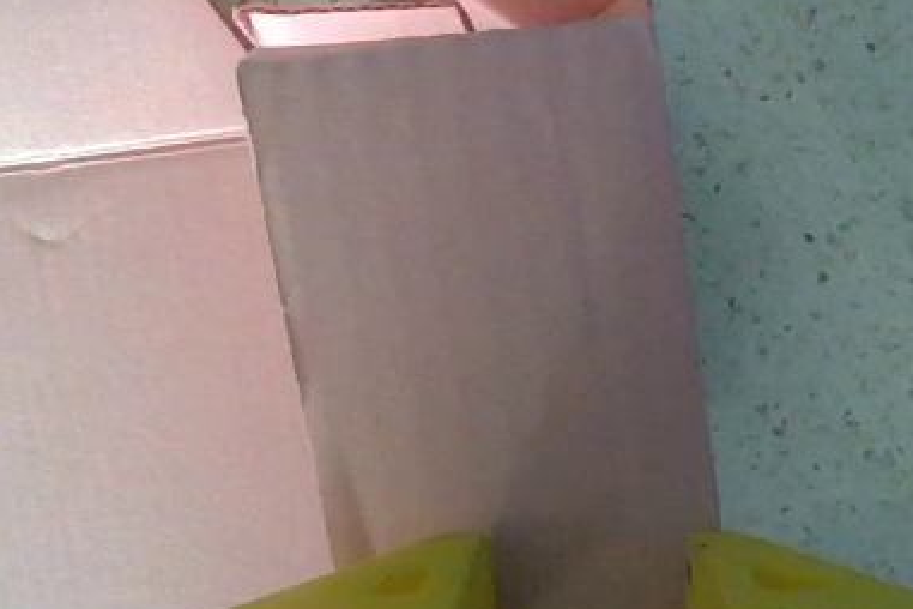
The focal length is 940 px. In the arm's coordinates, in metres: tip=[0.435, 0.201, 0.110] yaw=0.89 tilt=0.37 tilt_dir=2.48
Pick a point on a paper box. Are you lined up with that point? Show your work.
Paper box: at (132, 437)
Going straight down, the gripper lands at: (585, 578)
Error right in the picture ≈ -0.096 m
Error up in the picture ≈ -0.016 m, after correcting for the viewing angle (in raw pixels, the point is above the landing spot)
Picture right, in the arm's axes = (cos(yaw), sin(yaw)) = (cos(0.89), sin(0.89)) = (0.629, 0.777)
Picture up, in the arm's axes = (-sin(yaw), cos(yaw)) = (-0.777, 0.629)
Move = error right × picture right + error up × picture up = -0.096 × (0.629, 0.777) + (-0.016) × (-0.777, 0.629) = (-0.048, -0.085) m
New position = tip + move = (0.435, 0.201) + (-0.048, -0.085) = (0.387, 0.116) m
Length of the move = √((-0.048)² + (-0.085)²) = 0.098 m
Lined up (within 0.02 m)? 0.098 ≥ 0.02, so no
